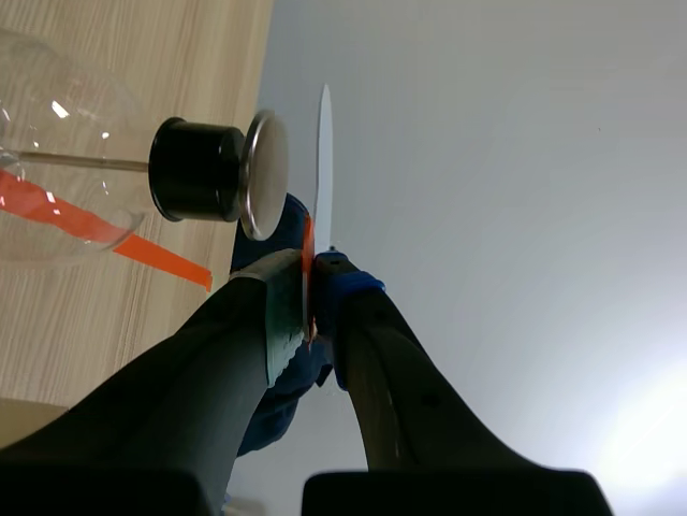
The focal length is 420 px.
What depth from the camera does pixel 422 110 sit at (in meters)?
0.882

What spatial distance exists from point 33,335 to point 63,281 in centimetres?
3.7

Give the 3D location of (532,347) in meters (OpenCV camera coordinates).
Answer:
(0.515, 0.260, 1.179)

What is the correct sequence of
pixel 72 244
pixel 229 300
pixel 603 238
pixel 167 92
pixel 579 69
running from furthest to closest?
pixel 603 238, pixel 579 69, pixel 167 92, pixel 72 244, pixel 229 300

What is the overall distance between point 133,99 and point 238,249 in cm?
31.1

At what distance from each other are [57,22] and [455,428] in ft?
1.001

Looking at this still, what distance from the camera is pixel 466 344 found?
1.205 meters

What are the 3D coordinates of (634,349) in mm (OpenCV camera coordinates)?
(776, 257, 1131)

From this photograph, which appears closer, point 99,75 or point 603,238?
point 99,75

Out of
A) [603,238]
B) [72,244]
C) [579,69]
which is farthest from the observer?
[603,238]

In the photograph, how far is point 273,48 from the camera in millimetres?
845

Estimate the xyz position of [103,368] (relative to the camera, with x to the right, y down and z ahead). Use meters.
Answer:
(-0.184, 0.084, 0.310)

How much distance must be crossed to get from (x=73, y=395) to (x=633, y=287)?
1.167m

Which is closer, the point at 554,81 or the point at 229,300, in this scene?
the point at 229,300

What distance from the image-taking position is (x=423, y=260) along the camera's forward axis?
1.069 m

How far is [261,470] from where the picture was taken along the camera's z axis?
1.723 meters

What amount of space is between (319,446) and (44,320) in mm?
1507

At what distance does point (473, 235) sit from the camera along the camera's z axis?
1.014m

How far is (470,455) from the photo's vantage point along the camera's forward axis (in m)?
0.057

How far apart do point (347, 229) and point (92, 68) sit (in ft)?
2.587

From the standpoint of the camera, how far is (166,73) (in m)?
0.363

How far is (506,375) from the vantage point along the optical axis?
49.34 inches
